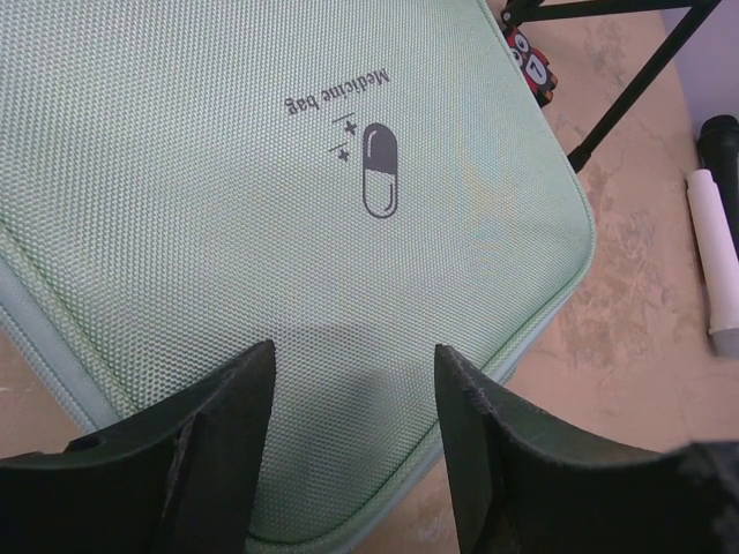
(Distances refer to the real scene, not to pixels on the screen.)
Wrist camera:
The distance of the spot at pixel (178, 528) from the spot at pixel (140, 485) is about 1.8 centimeters.
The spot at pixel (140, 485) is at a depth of 6.3 centimeters.
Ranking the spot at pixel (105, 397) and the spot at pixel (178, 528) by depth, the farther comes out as the spot at pixel (105, 397).
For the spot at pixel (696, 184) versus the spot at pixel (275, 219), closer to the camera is the spot at pixel (275, 219).
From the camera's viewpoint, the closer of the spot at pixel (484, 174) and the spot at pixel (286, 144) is the spot at pixel (286, 144).
